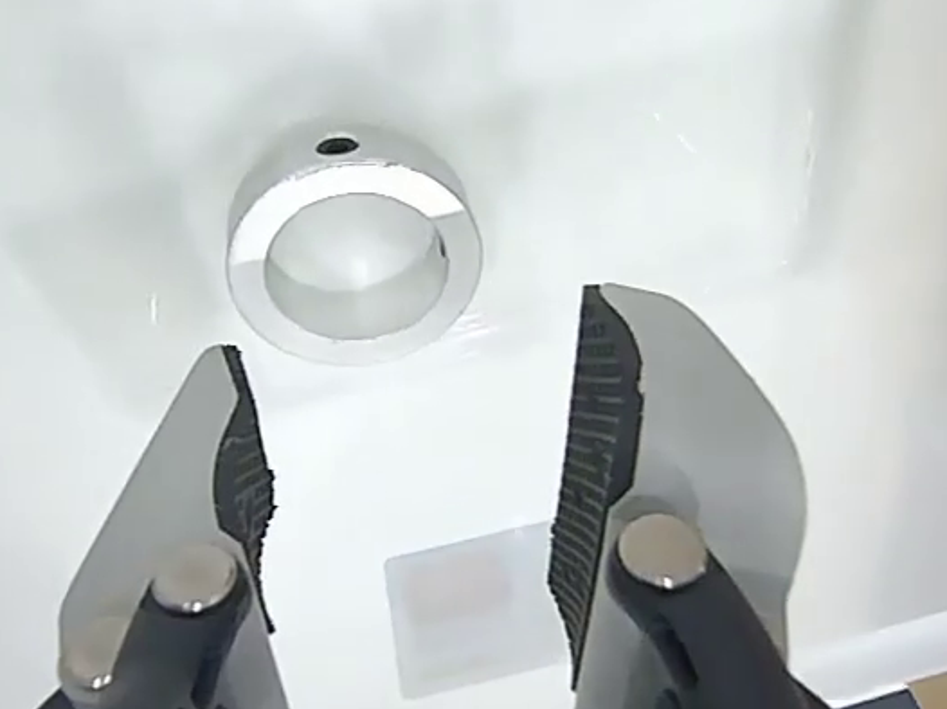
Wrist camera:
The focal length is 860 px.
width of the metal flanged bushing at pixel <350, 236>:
4.9 cm
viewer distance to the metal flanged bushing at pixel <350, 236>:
17.4 cm
